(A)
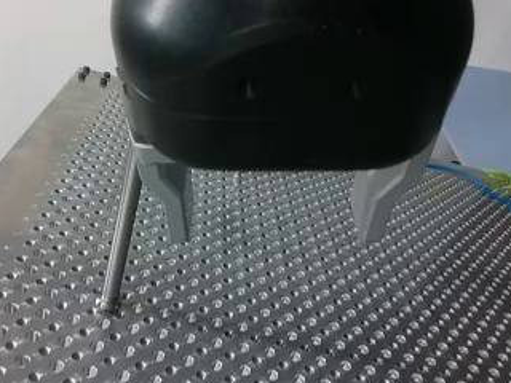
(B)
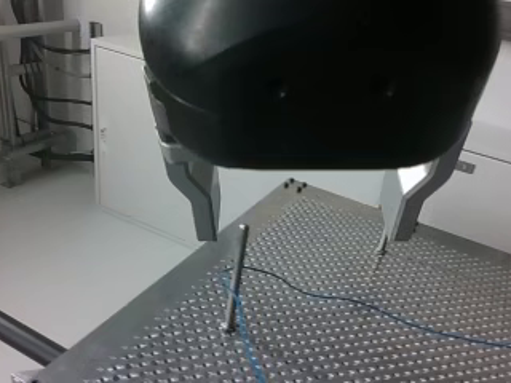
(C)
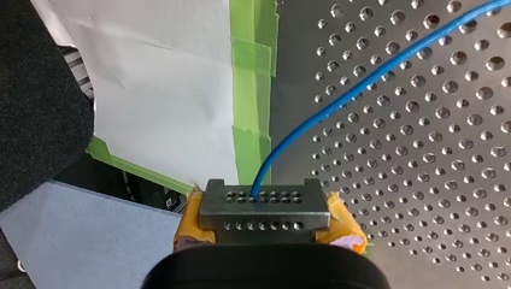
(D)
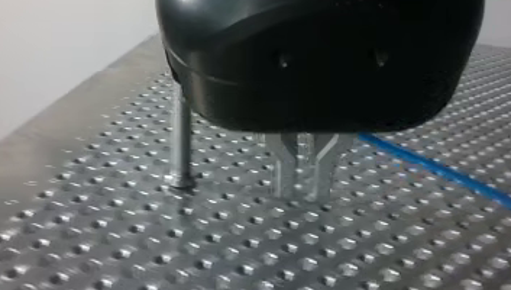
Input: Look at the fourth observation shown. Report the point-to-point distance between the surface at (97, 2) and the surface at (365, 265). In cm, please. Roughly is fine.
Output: 114 centimetres
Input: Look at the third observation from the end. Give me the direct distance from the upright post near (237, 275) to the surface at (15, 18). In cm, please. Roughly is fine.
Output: 182 centimetres
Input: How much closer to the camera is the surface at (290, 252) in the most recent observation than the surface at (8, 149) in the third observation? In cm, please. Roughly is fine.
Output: 23 centimetres
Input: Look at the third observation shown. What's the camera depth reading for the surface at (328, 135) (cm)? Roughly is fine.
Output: 31 centimetres
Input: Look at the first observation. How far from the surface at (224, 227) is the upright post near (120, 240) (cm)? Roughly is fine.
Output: 17 centimetres
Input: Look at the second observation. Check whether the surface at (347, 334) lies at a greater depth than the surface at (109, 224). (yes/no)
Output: no
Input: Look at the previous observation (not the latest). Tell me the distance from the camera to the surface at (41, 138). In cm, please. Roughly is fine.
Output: 48 centimetres
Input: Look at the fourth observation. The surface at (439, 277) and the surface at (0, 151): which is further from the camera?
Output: the surface at (0, 151)
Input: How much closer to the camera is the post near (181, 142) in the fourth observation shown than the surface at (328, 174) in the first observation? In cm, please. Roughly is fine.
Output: 40 centimetres
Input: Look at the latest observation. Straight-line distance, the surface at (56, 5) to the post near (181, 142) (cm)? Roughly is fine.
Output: 111 centimetres
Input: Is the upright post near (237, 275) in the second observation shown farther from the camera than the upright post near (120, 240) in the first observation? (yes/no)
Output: yes
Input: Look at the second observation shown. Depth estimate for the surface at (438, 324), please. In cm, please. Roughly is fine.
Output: 69 centimetres
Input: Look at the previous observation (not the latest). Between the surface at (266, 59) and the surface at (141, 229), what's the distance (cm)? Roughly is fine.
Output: 33 centimetres
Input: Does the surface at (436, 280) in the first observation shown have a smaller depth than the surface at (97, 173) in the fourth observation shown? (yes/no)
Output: no
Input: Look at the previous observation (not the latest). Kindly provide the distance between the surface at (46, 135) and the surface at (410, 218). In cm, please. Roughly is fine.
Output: 46 centimetres
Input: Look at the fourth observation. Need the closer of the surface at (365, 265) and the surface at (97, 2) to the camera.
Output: the surface at (365, 265)
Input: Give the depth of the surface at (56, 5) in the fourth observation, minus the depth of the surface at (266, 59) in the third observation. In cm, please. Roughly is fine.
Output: 89 centimetres
